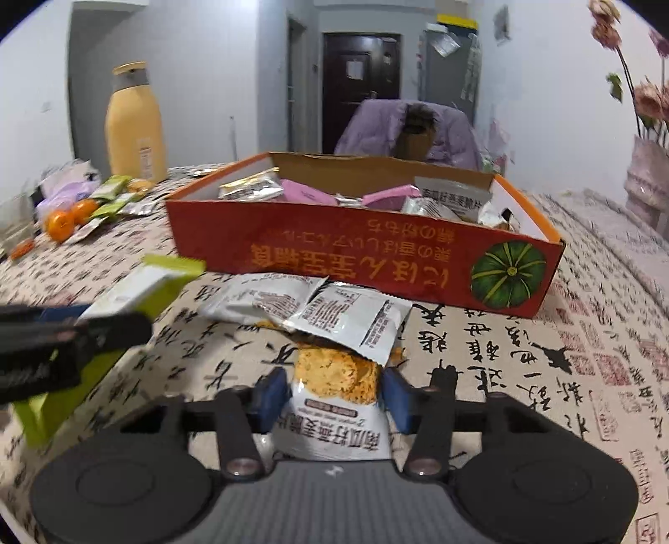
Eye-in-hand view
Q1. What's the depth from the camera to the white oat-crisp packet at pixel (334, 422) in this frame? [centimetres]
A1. 12.3 cm

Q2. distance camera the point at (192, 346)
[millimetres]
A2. 191 mm

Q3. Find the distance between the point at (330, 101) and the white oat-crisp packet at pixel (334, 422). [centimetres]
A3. 489.9 cm

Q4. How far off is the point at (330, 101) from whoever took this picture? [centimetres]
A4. 395.6 cm

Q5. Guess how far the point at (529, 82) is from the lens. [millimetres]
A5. 1162 mm

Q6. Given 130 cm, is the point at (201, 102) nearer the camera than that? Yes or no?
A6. No

